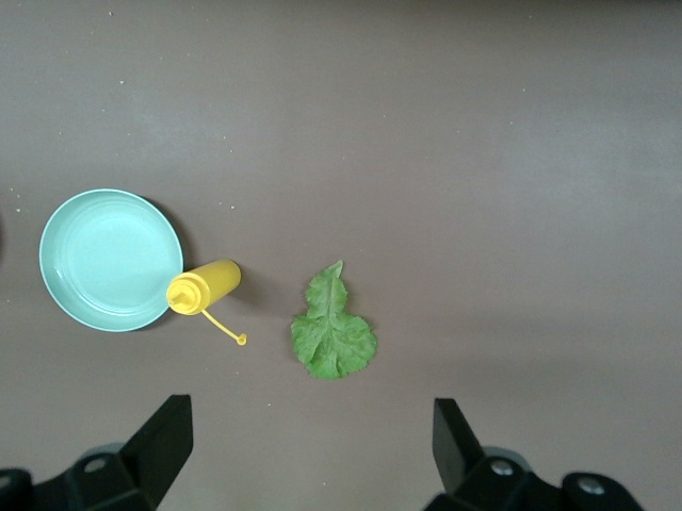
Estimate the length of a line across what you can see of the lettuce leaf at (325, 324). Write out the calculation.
Real span ≈ 14.3 cm
Opposite edges: (308, 285), (348, 373)
Span in pixels = √((348 − 308)² + (373 − 285)²) = 97 px
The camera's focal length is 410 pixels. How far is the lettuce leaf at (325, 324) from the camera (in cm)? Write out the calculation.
Depth = focal length × real span ÷ span in pixels = 410 × 14.3 ÷ 97 = 60.4 cm
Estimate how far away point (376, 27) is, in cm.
54.3
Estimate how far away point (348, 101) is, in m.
0.556
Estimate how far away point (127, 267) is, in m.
0.582
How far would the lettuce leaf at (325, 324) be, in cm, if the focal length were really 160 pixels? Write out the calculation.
Depth = focal length × real span ÷ span in pixels = 160 × 14.3 ÷ 97 = 23.6 cm
